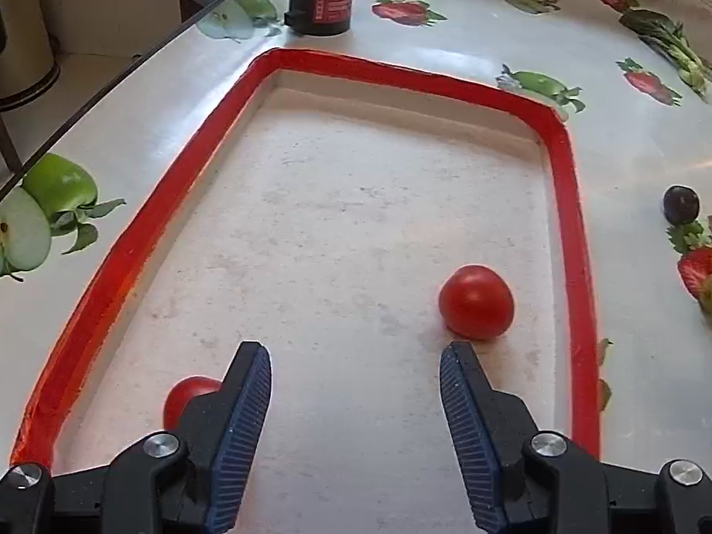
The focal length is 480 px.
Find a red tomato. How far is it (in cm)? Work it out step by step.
Pixel: (474, 301)
Edge pixels: (449, 277), (504, 331)
Span in pixels = sqrt((504 - 449)**2 + (331 - 277)**2) = 77 px
True span ~ 3.3 cm
Depth = focal length * true span / span in pixels = 480 * 3.3 / 77 = 20.6 cm
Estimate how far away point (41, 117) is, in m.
1.51
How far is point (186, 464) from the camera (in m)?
0.07
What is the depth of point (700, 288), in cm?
23.0
